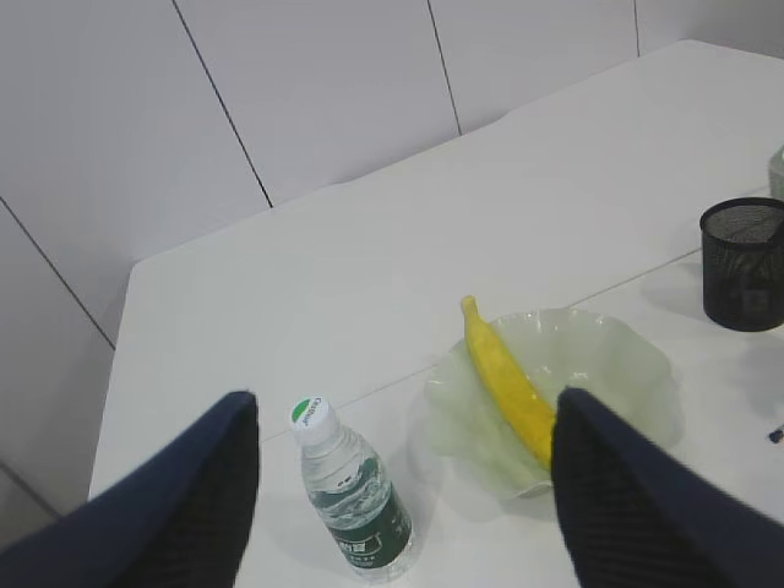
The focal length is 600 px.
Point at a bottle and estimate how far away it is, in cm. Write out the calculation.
Location: (352, 495)
Edge pixels: (314, 507), (384, 470)
Size in pixels = √((384 - 314)² + (507 - 470)²) = 79 px
Real size ≈ 5.6 cm
Distance from the camera = focal length × real size / size in pixels = 600 × 5.6 / 79 = 42.5 cm
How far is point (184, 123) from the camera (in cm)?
102.2
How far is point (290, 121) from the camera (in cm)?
107.2
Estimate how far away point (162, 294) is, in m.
0.998
